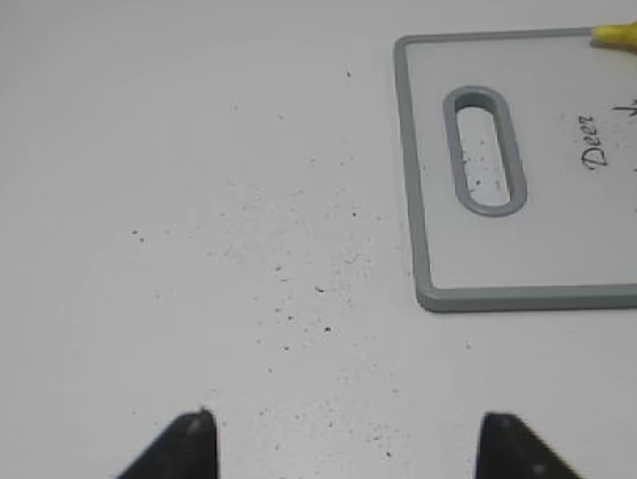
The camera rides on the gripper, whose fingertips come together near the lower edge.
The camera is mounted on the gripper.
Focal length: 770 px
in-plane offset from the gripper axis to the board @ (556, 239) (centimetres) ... right: 11.8, down: 6.2
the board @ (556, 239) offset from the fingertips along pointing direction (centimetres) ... 29.8
